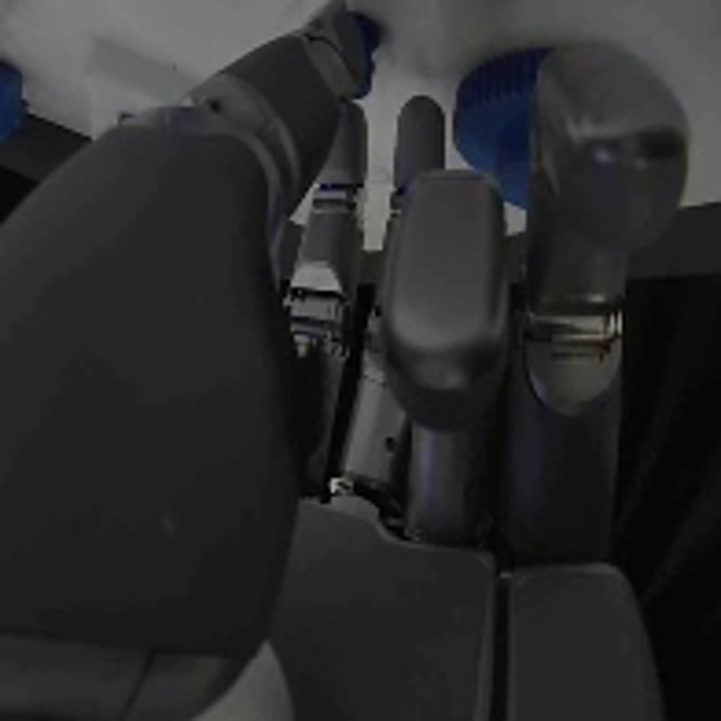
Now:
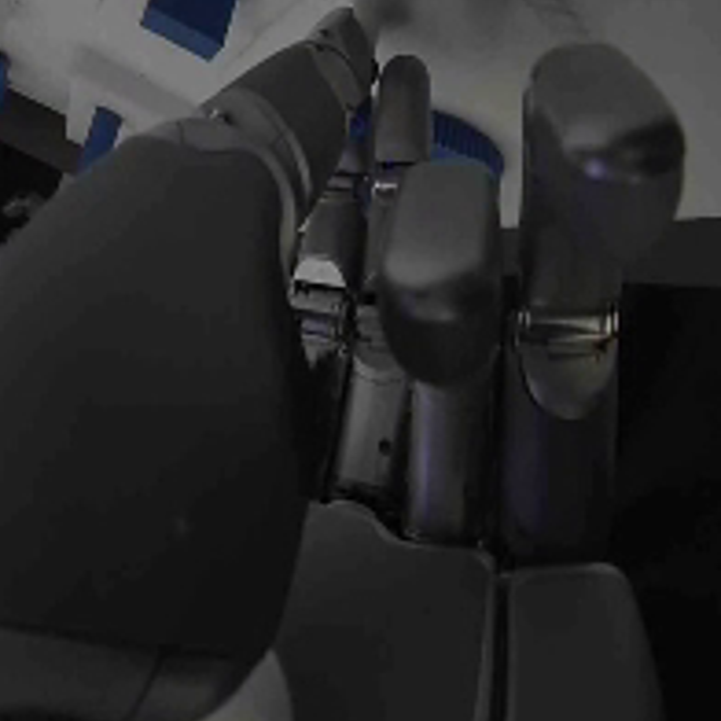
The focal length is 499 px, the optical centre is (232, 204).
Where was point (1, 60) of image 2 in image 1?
[8, 72]
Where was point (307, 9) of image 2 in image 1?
out of view
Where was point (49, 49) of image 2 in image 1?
[60, 50]
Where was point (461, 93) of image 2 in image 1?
[621, 16]
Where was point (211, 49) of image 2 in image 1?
out of view
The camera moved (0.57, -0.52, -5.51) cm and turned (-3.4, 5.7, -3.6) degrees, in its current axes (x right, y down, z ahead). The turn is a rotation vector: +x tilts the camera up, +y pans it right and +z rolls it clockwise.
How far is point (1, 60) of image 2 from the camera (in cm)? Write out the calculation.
Match in image 1: (8, 72)
Lens distortion: too large to triangulate
Depth ~ 28.7 cm
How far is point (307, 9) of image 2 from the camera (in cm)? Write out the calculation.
Match in image 1: out of view, so can't triangulate
Depth ~ 14.4 cm
